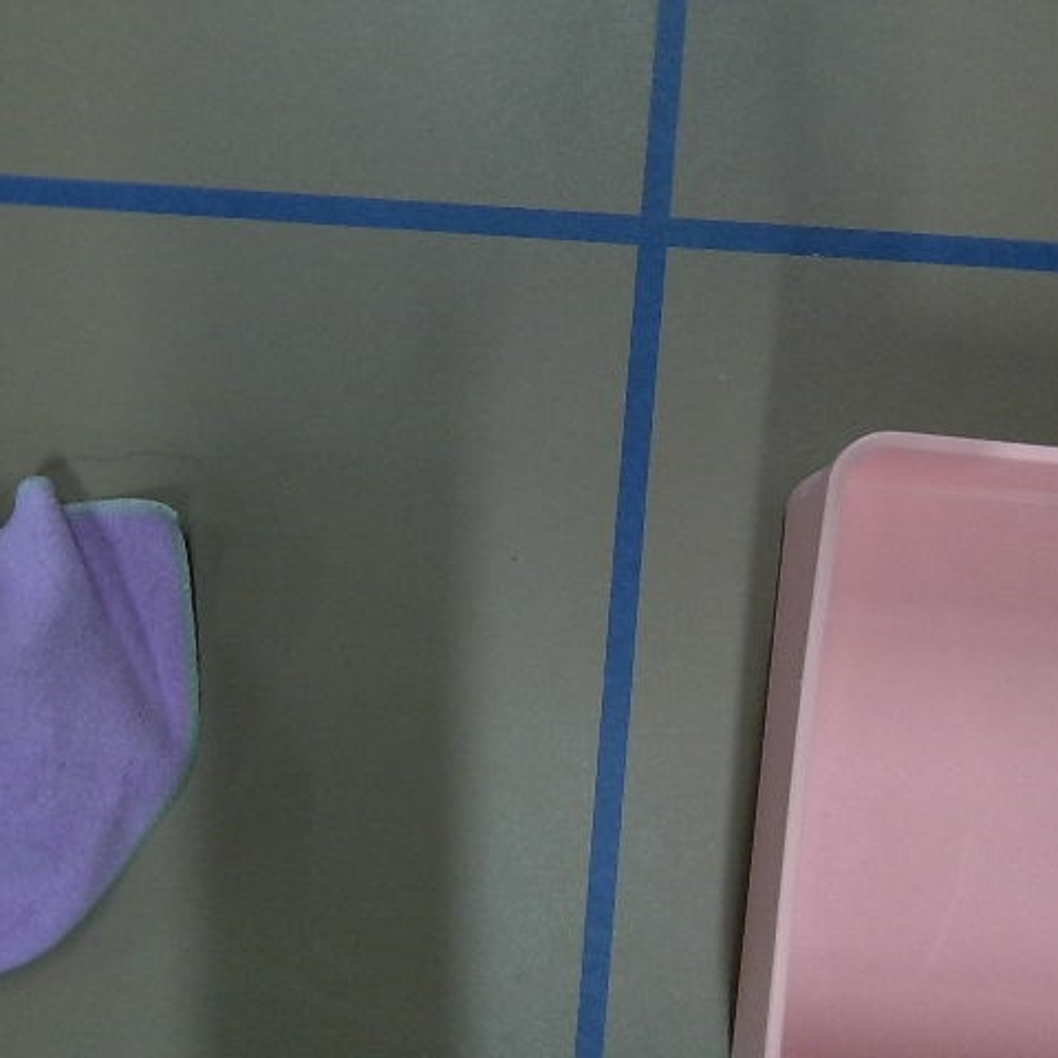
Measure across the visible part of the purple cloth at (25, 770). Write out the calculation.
Physical size ≈ 16.8 cm
Endpoints: (25, 483), (25, 959)
Size in pixels = 959 - 483 = 476 px
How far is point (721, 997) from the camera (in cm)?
36.2
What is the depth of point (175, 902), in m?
0.37
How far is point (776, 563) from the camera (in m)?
0.35
